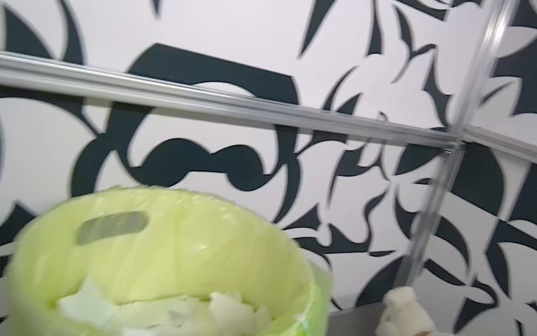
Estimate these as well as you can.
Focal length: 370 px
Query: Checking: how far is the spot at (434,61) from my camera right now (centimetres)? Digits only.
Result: 80.2
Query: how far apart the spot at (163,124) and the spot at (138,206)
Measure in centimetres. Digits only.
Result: 13.7
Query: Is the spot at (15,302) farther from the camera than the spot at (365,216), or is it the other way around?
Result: spot at (365,216)
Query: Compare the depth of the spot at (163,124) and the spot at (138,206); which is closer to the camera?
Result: spot at (138,206)
